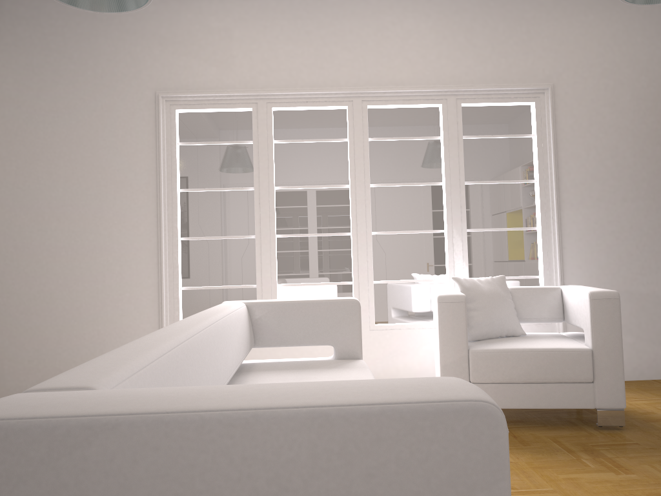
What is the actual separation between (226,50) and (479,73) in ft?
7.04

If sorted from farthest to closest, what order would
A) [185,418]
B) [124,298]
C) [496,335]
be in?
[124,298] → [496,335] → [185,418]

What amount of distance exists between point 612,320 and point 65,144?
14.0 feet

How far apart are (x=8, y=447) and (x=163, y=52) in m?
4.48

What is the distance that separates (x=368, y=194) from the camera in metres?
4.79

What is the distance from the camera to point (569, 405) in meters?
3.47

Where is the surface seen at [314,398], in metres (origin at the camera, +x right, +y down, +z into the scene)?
(-0.02, 0.24, 0.85)

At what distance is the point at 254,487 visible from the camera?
806 millimetres

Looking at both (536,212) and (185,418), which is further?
(536,212)

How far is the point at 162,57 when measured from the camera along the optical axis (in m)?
4.78

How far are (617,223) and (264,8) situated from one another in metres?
3.49

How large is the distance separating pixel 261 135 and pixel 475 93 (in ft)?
6.04

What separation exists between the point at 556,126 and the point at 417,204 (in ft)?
4.46

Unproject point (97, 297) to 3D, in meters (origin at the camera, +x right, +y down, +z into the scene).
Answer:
(-1.90, 0.50, 4.66)

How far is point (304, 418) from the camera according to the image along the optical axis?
813mm

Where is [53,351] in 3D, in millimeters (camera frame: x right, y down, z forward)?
(-2236, 929, 4628)

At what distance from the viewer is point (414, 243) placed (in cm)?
482

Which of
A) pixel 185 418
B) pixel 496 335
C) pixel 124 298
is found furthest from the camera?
pixel 124 298

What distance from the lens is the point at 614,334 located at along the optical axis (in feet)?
11.3

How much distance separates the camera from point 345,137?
4.85 metres

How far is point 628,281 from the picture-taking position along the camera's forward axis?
482cm

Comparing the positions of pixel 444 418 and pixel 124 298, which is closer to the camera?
pixel 444 418
